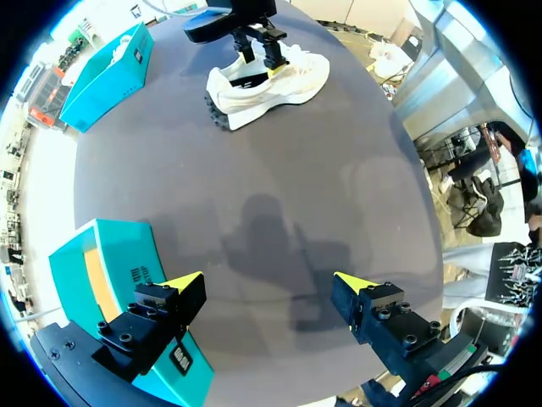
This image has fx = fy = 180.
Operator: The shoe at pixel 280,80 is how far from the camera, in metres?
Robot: 0.251 metres
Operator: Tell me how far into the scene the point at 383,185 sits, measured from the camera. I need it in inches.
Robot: 12.5 inches
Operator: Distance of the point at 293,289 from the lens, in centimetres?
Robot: 29.1 centimetres
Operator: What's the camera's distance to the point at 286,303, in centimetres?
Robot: 28.8 centimetres
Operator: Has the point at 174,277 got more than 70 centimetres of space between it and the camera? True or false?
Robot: false
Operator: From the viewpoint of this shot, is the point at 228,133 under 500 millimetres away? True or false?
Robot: true
